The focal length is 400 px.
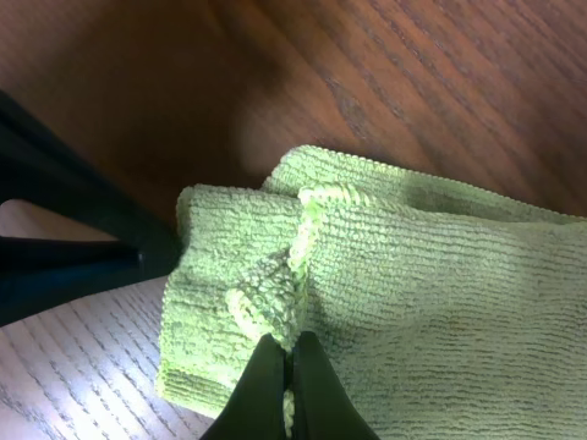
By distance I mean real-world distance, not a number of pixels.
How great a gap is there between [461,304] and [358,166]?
6.4 cm

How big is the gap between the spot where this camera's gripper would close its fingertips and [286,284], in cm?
3.4

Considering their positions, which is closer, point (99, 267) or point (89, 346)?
point (99, 267)

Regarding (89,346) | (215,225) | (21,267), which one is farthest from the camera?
(89,346)

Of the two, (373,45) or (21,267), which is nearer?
(21,267)

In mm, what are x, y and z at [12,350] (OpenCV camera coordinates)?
(-127, 59, 174)

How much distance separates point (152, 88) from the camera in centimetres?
17.8

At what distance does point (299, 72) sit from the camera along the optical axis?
0.17 metres

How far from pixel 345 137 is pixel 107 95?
110 mm

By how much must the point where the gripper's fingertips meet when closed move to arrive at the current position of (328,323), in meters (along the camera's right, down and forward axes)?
(0.014, -0.001, 0.033)

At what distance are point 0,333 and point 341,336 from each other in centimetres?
15.7

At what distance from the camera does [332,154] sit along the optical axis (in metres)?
0.16

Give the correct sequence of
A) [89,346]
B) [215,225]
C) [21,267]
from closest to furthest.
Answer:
[21,267]
[215,225]
[89,346]

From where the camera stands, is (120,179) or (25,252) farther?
(120,179)

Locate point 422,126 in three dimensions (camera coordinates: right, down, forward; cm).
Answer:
(5.5, -4.0, 17.1)

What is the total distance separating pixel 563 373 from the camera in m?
0.14

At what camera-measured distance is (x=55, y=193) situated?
104 millimetres

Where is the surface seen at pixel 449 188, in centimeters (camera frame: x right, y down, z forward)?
(6.3, -1.3, 16.3)

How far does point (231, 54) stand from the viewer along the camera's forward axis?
177mm

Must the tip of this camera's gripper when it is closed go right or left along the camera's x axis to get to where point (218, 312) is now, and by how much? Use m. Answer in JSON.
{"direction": "left", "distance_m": 0.023}

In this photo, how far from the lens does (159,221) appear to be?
137 mm

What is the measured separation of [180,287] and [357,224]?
66 mm

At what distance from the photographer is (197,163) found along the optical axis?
17.5 centimetres

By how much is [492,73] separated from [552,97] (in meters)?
0.03

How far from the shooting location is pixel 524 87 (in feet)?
0.56

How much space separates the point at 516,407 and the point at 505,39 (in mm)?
147

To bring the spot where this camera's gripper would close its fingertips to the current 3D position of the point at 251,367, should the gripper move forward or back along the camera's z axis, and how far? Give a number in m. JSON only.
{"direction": "back", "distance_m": 0.020}
